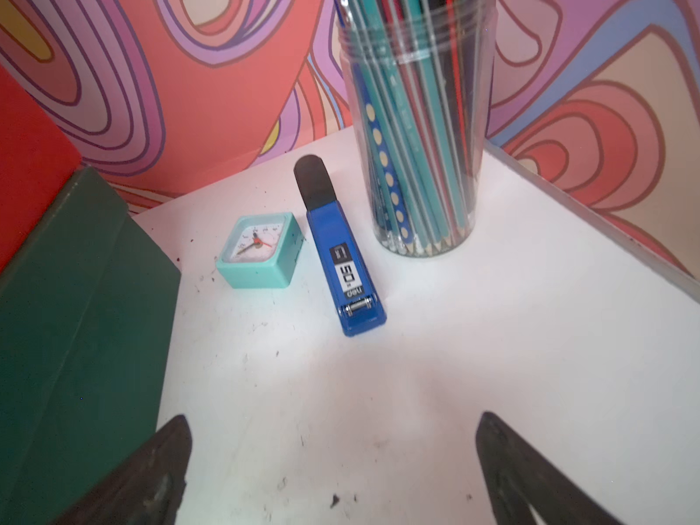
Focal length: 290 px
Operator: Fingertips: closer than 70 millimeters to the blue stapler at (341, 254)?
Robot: no
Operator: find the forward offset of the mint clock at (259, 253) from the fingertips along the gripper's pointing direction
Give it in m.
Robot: About 0.163 meters, forward only.
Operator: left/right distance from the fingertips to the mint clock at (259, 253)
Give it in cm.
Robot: 6.7 centimeters to the left.
